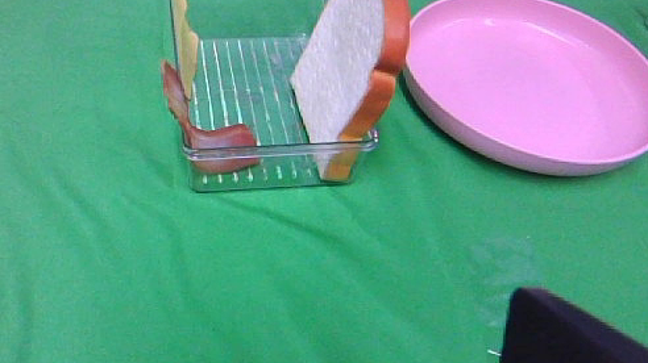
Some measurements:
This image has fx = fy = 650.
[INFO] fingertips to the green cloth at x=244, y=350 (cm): 27.7
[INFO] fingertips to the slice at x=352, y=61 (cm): 33.5
